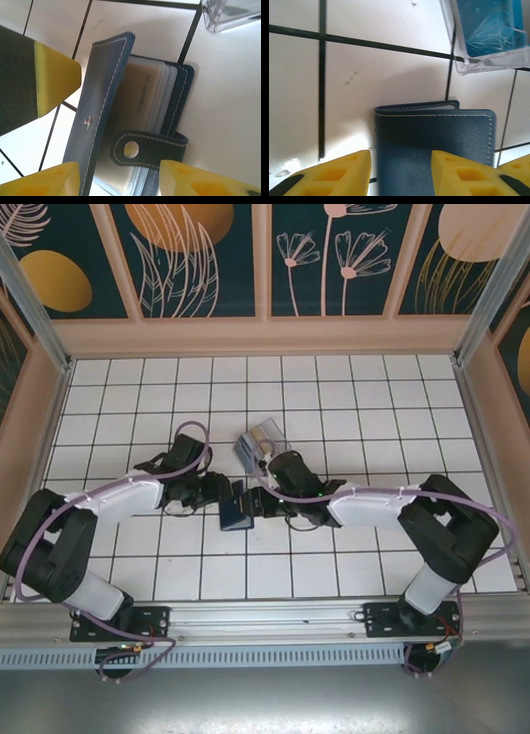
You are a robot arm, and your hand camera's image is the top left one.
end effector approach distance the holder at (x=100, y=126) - 0.9 cm
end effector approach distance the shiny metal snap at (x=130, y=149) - 1.5 cm
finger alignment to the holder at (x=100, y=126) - 0.9 cm left, 1.9 cm up
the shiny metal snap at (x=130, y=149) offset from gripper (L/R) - 0.6 cm right
